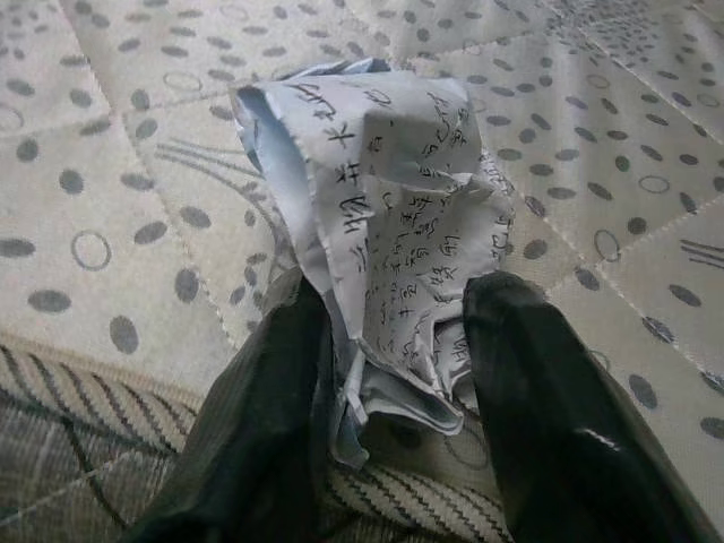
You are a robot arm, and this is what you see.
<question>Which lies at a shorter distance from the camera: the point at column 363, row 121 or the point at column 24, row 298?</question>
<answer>Going with the point at column 363, row 121.</answer>
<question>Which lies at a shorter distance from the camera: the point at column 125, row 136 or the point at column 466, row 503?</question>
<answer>Going with the point at column 466, row 503.</answer>
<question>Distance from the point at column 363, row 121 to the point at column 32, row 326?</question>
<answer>The distance is about 7.9 cm.</answer>
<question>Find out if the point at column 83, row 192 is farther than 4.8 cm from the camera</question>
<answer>Yes</answer>
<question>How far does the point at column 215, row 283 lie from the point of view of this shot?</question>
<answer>Roughly 10.6 cm.</answer>
